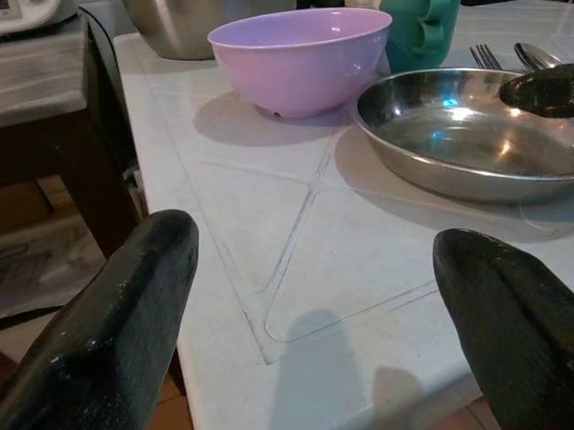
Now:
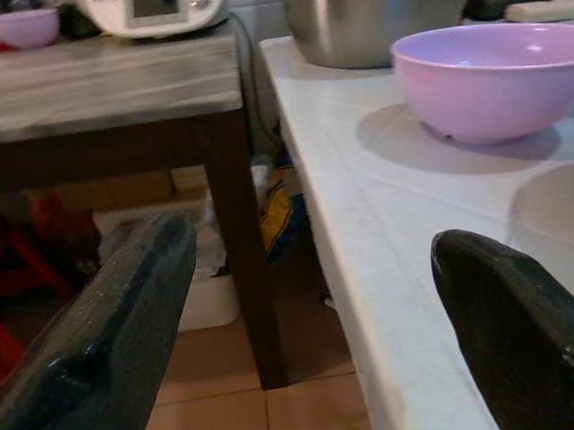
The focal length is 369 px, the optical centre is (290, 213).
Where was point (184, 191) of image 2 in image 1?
[62, 208]
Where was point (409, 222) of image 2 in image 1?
[226, 194]
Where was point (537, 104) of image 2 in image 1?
[329, 76]
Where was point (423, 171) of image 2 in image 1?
[248, 147]
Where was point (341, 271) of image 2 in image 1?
hidden
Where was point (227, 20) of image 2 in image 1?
[76, 16]
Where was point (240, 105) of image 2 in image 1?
[84, 105]
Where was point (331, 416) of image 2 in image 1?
hidden
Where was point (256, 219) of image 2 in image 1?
[132, 222]
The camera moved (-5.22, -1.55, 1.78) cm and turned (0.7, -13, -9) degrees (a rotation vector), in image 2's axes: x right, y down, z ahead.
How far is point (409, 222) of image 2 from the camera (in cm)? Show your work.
In image 1: (226, 194)
Lens distortion: small
Without the rotation = (226, 194) rotated by (-0.7, 13, 9) degrees = (313, 196)
Parallax in x = 313 − 409 = -96 px
Pixels from centre = 313 − 290 = 23 px
Depth = (focal length × move right − pixels from centre × move ahead) / parallax = (369 × (-5.22) − 23 × 1.78) / (-96) = (-1926.18 − 40.94) / (-96) = -1967.12 / (-96) = 20.5 cm
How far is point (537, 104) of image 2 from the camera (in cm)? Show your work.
In image 1: (329, 76)
Lens distortion: small
Without the rotation = (329, 76) rotated by (-0.7, 13, 9) degrees = (439, 88)
Parallax in x = 439 − 537 = -98 px
Pixels from centre = 439 − 290 = 149 px
Depth = (focal length × move right − pixels from centre × move ahead) / parallax = (369 × (-5.22) − 149 × 1.78) / (-98) = (-1926.18 − 265.22) / (-98) = -2191.4 / (-98) = 22.4 cm
